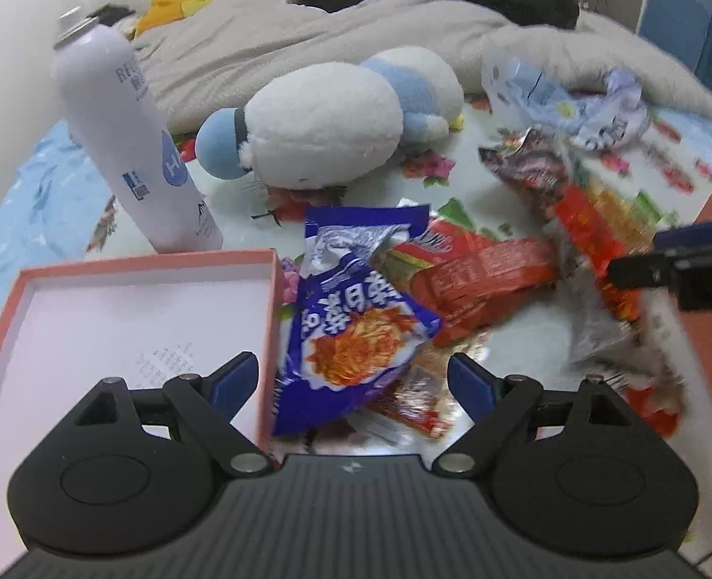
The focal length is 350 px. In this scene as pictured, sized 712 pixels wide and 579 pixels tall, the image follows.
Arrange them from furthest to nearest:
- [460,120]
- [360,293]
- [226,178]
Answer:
[460,120], [226,178], [360,293]

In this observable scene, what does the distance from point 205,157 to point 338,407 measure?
22.6cm

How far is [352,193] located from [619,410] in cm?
28.7

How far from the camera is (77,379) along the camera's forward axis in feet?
0.722

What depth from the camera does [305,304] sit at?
9.12 inches

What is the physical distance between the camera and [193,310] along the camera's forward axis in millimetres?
252

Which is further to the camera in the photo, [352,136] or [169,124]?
[169,124]

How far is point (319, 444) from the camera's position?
0.202 m

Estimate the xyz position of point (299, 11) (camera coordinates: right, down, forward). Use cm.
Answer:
(-10.7, -53.0, 51.3)

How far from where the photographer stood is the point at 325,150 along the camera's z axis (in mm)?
244

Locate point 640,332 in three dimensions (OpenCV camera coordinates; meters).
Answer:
(0.209, 0.034, 0.195)

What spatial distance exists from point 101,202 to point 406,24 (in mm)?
452

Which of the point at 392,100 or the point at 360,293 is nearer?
the point at 360,293

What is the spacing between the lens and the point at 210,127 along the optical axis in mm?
256

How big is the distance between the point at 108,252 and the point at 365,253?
277 millimetres

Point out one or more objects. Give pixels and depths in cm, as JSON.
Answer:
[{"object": "white spray bottle", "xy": [128, 136], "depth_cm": 17.0}, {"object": "blue-and-white packet", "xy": [349, 329], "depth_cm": 20.2}]

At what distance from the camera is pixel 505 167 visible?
263mm

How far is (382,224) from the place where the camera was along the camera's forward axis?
22.7cm
